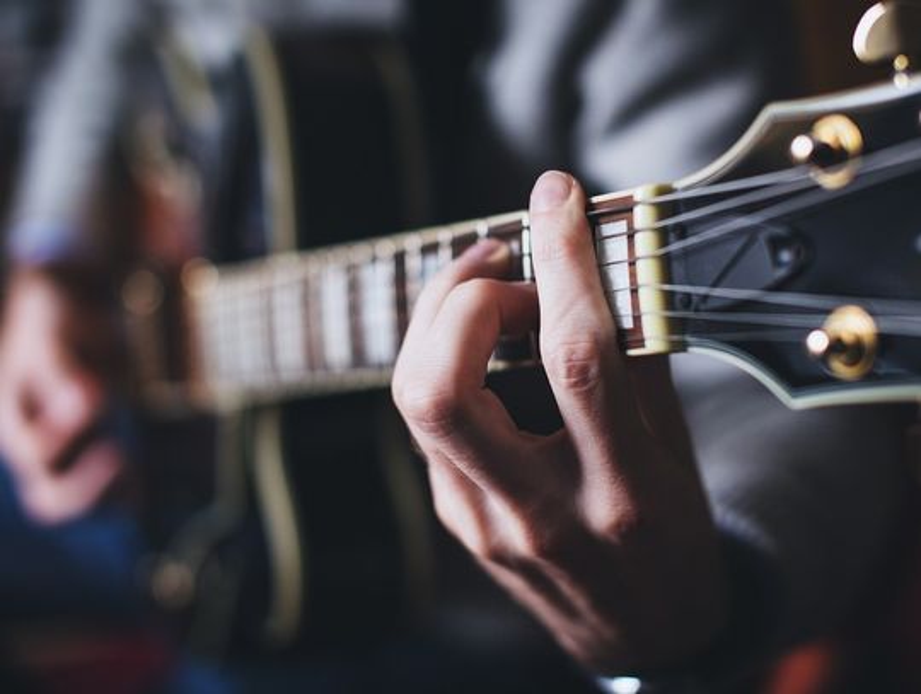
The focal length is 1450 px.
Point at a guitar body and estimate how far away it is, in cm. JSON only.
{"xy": [289, 462], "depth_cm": 62.0}
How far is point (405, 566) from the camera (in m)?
0.61
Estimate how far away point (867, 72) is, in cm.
29.0
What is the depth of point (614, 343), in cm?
31.0
